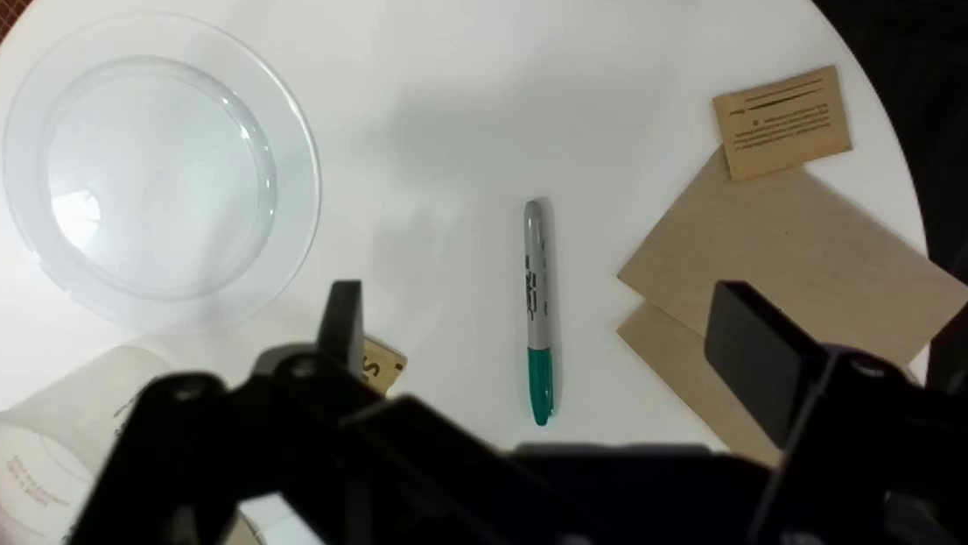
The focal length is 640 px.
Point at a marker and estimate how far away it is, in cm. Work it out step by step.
Pixel: (534, 215)
Edge pixels: (533, 200), (542, 425)
Apparent size = √((542 − 533)² + (425 − 200)²) = 225 px
Physical size ≈ 13.9 cm
Depth = focal length × physical size / apparent size = 640 × 13.9 / 225 = 39.5 cm
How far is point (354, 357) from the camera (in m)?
0.134
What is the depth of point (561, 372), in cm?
39.3
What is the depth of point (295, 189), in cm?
37.3
